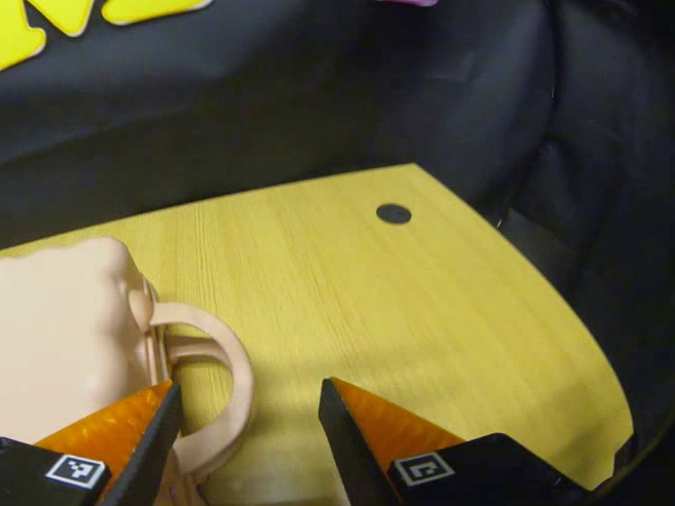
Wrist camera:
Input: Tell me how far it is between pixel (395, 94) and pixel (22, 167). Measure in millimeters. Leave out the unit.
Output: 641
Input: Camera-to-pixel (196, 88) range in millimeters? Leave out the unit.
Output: 372
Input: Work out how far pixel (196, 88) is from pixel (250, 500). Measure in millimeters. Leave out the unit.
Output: 541
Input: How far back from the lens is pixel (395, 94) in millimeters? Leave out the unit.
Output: 520
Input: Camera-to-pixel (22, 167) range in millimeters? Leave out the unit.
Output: 312
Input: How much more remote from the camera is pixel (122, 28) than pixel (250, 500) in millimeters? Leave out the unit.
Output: 68
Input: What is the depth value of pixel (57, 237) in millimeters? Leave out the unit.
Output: 426
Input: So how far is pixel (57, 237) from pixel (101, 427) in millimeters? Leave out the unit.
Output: 546
